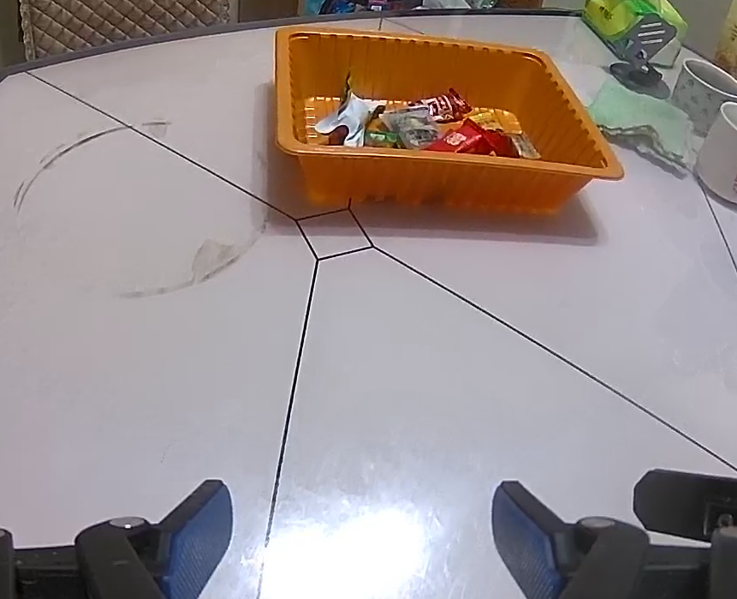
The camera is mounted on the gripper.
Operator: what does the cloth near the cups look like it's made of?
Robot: It looks like a soft, light green fabric.
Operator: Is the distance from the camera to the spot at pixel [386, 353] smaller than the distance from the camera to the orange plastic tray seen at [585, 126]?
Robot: yes
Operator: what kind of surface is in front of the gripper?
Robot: It's a glossy whitish tabletop with thin dark lines across it and a curved far edge.
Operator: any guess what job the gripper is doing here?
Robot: Maybe picking or placing small wrapped items; nothing is held yet
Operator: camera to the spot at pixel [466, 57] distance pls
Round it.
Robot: 0.61 metres
